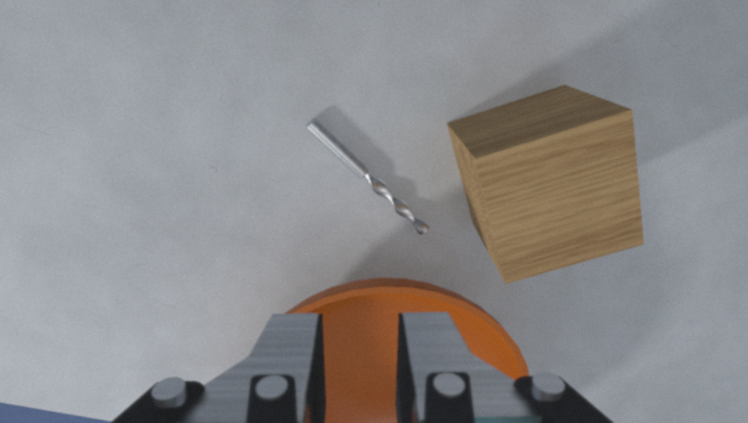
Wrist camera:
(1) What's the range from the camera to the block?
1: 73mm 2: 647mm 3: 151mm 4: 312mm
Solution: 3
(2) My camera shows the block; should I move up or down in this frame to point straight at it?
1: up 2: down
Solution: 1
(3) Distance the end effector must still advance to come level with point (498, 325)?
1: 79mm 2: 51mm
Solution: 1
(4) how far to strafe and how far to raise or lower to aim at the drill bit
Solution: right by 1mm; up by 5mm
